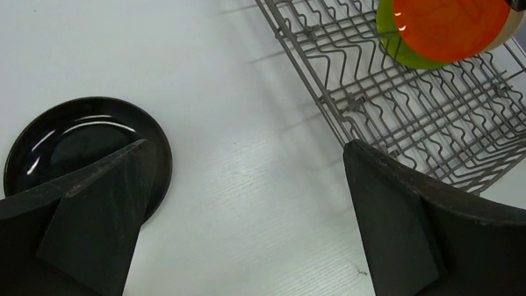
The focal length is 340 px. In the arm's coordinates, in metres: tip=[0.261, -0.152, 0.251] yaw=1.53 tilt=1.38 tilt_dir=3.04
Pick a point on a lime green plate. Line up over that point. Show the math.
Lime green plate: at (406, 56)
Spot straight below the gripper: (193, 225)
Error right in the picture: about 0.291 m
Error up in the picture: about 0.246 m
Picture right, in the arm's axes = (cos(yaw), sin(yaw)) = (cos(1.53), sin(1.53)) = (0.041, 0.999)
Picture up, in the arm's axes = (-sin(yaw), cos(yaw)) = (-0.999, 0.041)
Move = error right * picture right + error up * picture up = 0.291 * (0.041, 0.999) + 0.246 * (-0.999, 0.041) = (-0.234, 0.301) m
New position = tip + move = (0.261, -0.152) + (-0.234, 0.301) = (0.027, 0.149) m
Distance to move = sqrt((-0.234)^2 + 0.301^2) = 0.381 m
Lined up to begin with (within 0.02 m)? 0.381 >= 0.02, so no
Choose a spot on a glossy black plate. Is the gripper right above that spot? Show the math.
Glossy black plate: at (78, 132)
Spot straight below the gripper: (193, 225)
Error right in the picture: about -0.125 m
Error up in the picture: about 0.085 m
Picture right, in the arm's axes = (cos(yaw), sin(yaw)) = (cos(1.53), sin(1.53)) = (0.041, 0.999)
Picture up, in the arm's axes = (-sin(yaw), cos(yaw)) = (-0.999, 0.041)
Move = error right * picture right + error up * picture up = -0.125 * (0.041, 0.999) + 0.085 * (-0.999, 0.041) = (-0.090, -0.121) m
New position = tip + move = (0.261, -0.152) + (-0.090, -0.121) = (0.171, -0.273) m
Distance to move = sqrt((-0.090)^2 + (-0.121)^2) = 0.151 m
Lined up (within 0.02 m)? 0.151 >= 0.02, so no
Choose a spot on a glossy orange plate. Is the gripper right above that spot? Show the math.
Glossy orange plate: at (449, 15)
Spot straight below the gripper: (193, 225)
Error right in the picture: about 0.284 m
Error up in the picture: about 0.242 m
Picture right, in the arm's axes = (cos(yaw), sin(yaw)) = (cos(1.53), sin(1.53)) = (0.041, 0.999)
Picture up, in the arm's axes = (-sin(yaw), cos(yaw)) = (-0.999, 0.041)
Move = error right * picture right + error up * picture up = 0.284 * (0.041, 0.999) + 0.242 * (-0.999, 0.041) = (-0.230, 0.294) m
New position = tip + move = (0.261, -0.152) + (-0.230, 0.294) = (0.031, 0.142) m
Distance to move = sqrt((-0.230)^2 + 0.294^2) = 0.373 m
Lined up (within 0.02 m)? 0.373 >= 0.02, so no
